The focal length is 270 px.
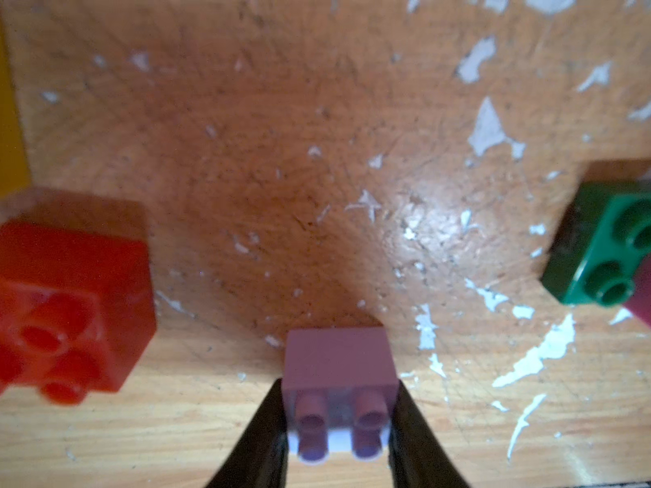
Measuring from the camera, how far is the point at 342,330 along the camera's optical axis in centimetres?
8.7

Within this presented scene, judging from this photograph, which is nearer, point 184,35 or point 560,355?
point 184,35

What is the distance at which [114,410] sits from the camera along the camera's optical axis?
10.5cm

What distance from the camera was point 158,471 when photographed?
0.128 metres

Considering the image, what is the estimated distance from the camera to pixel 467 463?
138mm

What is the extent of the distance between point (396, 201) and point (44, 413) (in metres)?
0.143

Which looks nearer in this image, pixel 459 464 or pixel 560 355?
pixel 560 355

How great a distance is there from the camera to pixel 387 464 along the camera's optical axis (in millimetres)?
132

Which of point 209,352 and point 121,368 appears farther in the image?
point 209,352

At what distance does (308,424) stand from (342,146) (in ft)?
0.221

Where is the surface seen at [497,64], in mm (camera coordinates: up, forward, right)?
(34, 53, 35)

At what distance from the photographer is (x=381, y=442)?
78mm

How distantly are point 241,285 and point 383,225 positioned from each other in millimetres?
43

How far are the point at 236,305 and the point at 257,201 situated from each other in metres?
0.032

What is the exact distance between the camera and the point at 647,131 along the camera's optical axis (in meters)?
0.061

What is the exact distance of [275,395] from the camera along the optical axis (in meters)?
0.087

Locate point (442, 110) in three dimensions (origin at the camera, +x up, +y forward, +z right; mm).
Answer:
(27, 57, 25)

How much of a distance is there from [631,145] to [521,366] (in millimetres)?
76

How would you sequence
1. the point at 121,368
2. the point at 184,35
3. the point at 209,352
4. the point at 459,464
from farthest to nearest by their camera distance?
the point at 459,464 → the point at 209,352 → the point at 121,368 → the point at 184,35

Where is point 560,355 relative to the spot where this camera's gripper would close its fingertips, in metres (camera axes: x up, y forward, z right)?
(0.009, 0.003, 0.084)

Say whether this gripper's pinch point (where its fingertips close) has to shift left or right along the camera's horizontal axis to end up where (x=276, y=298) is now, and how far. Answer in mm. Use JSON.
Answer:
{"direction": "left", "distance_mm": 17}

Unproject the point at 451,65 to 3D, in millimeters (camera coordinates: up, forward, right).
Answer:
(34, 53, 25)

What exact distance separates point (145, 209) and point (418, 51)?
2.71 inches

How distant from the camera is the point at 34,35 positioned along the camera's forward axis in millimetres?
50

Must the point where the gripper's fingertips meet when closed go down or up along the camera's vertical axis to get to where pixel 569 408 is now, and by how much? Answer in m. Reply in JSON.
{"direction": "down", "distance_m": 0.020}

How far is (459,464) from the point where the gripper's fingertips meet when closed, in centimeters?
9.5

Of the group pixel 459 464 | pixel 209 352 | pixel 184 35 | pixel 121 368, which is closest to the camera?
pixel 184 35
